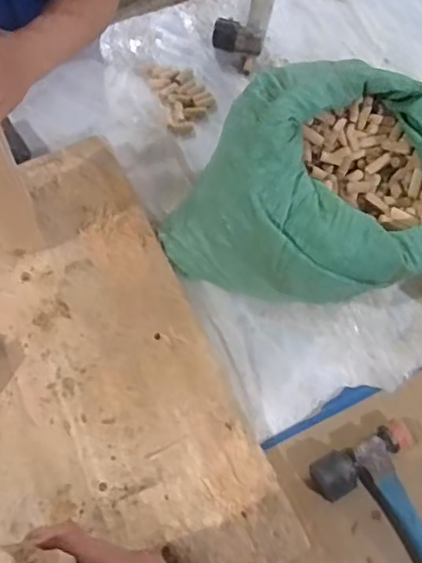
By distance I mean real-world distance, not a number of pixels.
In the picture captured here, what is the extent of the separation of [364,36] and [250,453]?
0.71 metres

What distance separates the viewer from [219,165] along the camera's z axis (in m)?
0.73

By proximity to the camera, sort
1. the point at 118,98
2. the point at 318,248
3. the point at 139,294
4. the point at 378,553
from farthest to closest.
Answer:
the point at 118,98
the point at 139,294
the point at 378,553
the point at 318,248

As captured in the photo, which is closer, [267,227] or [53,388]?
[267,227]

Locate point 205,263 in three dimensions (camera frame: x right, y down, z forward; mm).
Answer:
(-6, -24, 782)

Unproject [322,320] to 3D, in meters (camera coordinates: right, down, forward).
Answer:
(0.150, 0.052, 0.802)

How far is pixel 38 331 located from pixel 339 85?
47.1 cm

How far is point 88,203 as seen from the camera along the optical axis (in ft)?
2.69

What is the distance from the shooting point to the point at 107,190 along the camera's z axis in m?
0.83

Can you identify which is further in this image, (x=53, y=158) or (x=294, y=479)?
(x=53, y=158)

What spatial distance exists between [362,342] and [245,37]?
1.718 feet

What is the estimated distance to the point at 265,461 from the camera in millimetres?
699

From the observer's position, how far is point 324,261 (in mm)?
616

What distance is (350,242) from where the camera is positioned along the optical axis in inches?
23.98

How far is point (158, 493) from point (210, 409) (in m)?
0.11

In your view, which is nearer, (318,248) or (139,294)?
(318,248)

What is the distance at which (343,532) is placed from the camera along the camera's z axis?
693 millimetres

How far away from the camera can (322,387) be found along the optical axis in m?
0.76

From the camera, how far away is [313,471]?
684 mm

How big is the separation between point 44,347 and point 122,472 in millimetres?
178

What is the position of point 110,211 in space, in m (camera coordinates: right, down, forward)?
(-0.137, -0.095, 0.817)

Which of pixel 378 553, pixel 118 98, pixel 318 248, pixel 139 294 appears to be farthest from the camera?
pixel 118 98

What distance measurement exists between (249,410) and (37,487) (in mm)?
259
